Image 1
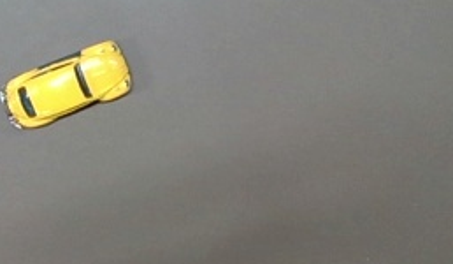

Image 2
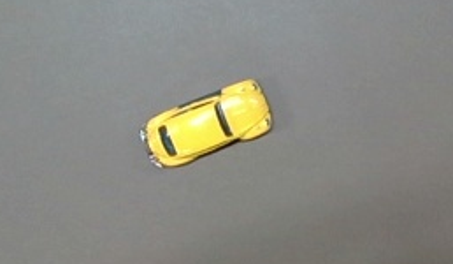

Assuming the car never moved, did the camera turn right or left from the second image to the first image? right
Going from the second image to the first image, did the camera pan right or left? right
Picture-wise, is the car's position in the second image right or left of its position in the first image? right
